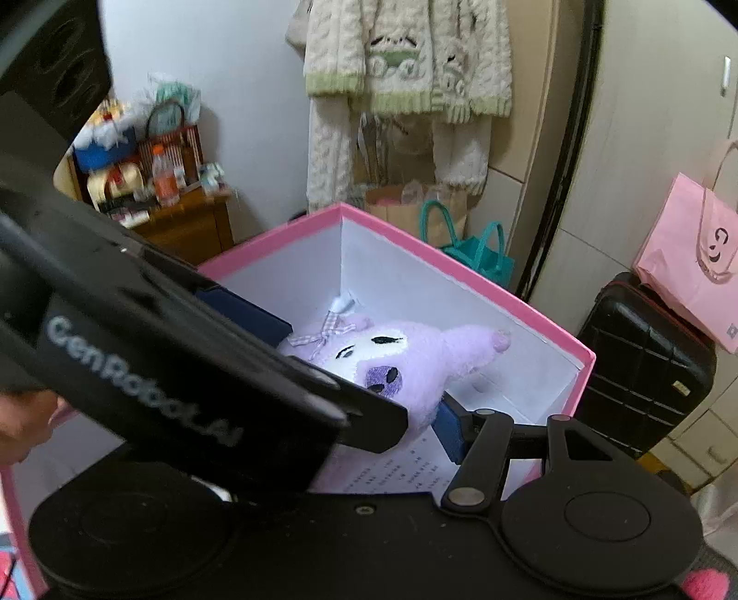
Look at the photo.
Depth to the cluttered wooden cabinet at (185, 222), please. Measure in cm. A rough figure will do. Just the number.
85

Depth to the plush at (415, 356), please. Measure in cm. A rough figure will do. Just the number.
13

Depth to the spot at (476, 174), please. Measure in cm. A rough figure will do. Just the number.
98

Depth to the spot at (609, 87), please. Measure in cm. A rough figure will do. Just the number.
49

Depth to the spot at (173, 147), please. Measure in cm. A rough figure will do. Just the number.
80

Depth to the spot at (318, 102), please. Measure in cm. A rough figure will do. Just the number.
67

